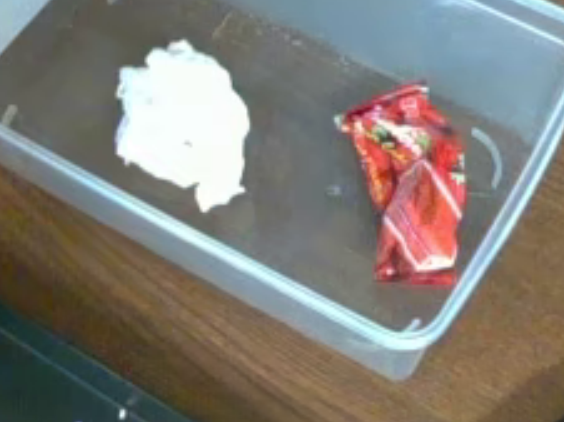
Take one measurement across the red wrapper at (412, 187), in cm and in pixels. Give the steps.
Physical size ≈ 5.0 cm
Endpoints: (372, 198), (461, 175)
Size in the image = √((461 − 372)² + (198 − 175)²) = 92 px
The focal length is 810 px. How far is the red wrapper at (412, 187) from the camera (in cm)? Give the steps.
Distance from the camera = focal length × physical size ÷ size in the image = 810 × 5.0 ÷ 92 = 44.0 cm
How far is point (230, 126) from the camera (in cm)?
43.7
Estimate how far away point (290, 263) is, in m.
0.430
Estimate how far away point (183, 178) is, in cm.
43.8
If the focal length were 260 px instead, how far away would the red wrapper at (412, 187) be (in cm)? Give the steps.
Distance from the camera = focal length × physical size ÷ size in the image = 260 × 5.0 ÷ 92 = 14.1 cm
